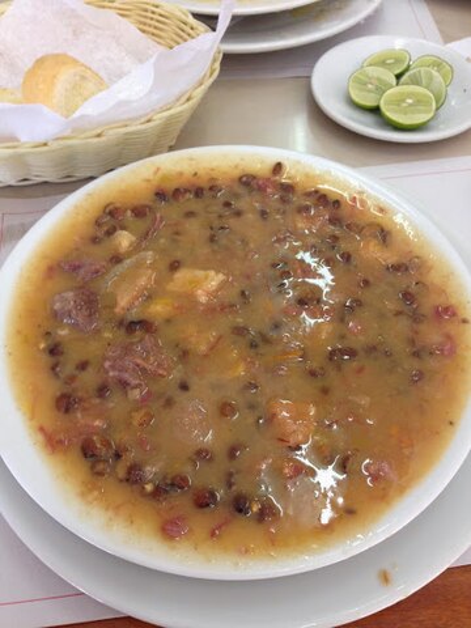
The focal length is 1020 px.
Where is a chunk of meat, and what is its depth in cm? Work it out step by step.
Pixel: (136, 364)
Endpoints: (105, 370), (170, 357)
Size in the image = √((170 - 105)² + (370 - 357)²) = 66 px
Real size ≈ 3.6 cm
Distance from the camera = focal length × real size / size in the image = 1020 × 3.6 / 66 = 55.6 cm
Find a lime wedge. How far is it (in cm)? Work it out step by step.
Pixel: (407, 106)
Endpoints: (380, 106), (436, 106)
Size in the image = 436 - 380 = 56 px
Real size ≈ 4.1 cm
Distance from the camera = focal length × real size / size in the image = 1020 × 4.1 / 56 = 74.7 cm
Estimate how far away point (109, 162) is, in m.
0.69
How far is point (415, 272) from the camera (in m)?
0.60
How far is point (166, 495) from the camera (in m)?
0.52
